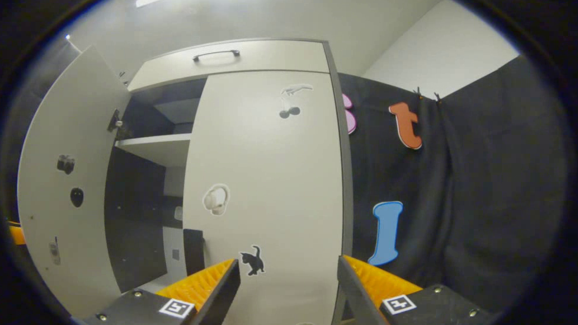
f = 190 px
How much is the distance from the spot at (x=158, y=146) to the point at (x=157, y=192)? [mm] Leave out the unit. 249
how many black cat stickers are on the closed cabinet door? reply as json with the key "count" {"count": 1}
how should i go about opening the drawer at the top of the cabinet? grip the dark handle on its front and pull it straight out gently.
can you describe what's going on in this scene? a gripper with orange and black fingers is in front of a pale cabinet that has one door swung open and another closed, with stickers on both. to the right, colorful letter shapes hang against a dark cloth, with a light wall behind it.
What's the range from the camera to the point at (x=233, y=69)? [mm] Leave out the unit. 358
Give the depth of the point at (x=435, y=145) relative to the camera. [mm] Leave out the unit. 774
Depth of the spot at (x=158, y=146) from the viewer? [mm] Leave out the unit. 369
